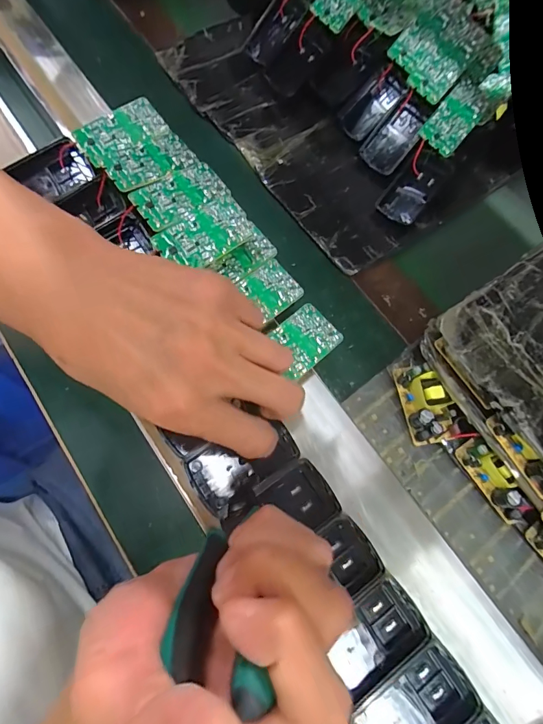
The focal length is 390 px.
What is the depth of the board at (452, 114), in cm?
36.7
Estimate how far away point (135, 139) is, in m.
0.276
